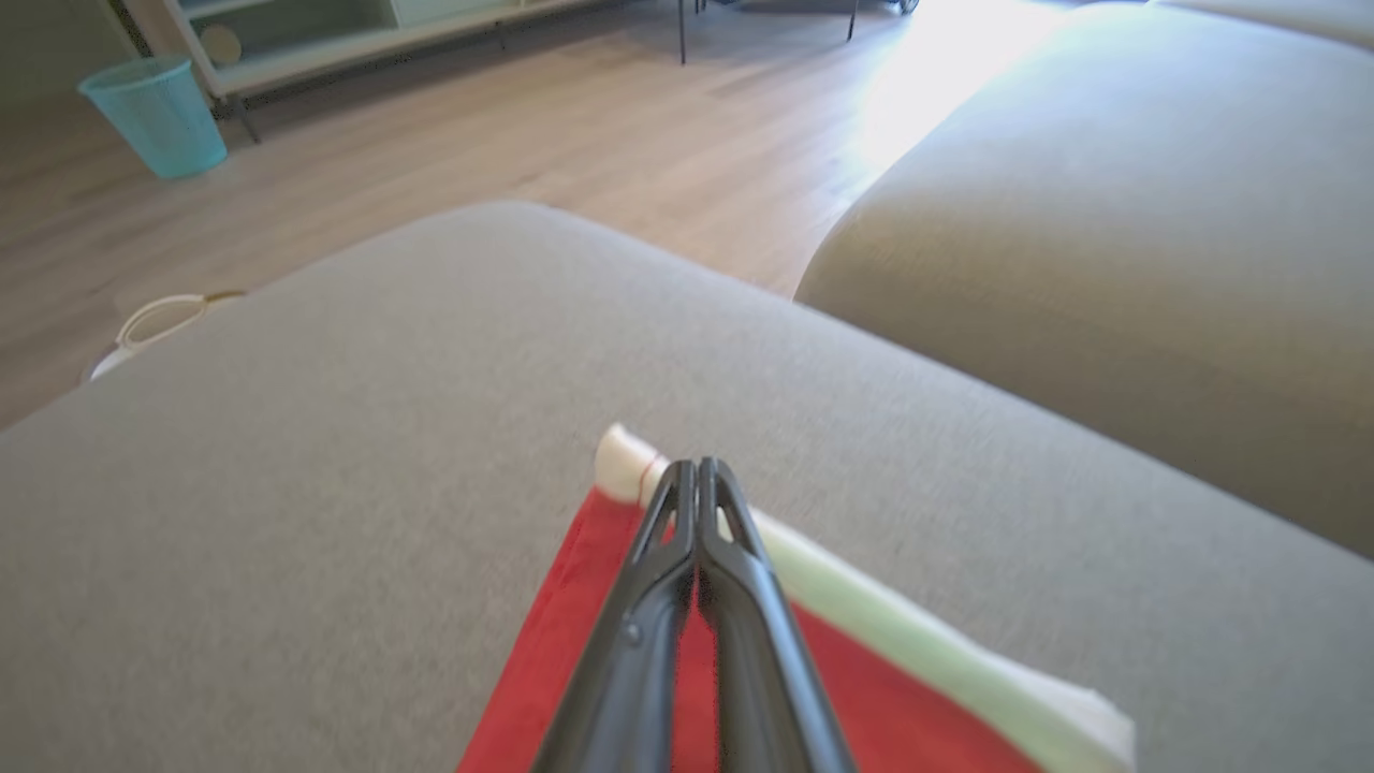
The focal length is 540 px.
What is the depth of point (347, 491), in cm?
24.0
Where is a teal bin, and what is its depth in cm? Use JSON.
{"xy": [161, 112], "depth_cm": 134.3}
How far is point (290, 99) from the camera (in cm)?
185.7
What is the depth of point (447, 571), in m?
0.211
